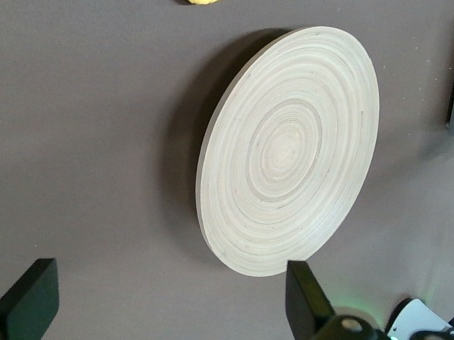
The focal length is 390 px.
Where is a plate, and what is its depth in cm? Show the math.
Position in the image: (288, 152)
Edges: (229, 267), (346, 32)
Span in the image = sqrt((346 - 229)**2 + (267 - 32)**2) = 263 px
Actual span ~ 29.0 cm
Distance = focal length * actual span / span in the image = 390 * 29.0 / 263 = 43.0 cm
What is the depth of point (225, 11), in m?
0.383
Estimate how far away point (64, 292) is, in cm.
36.5
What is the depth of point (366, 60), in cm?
47.1
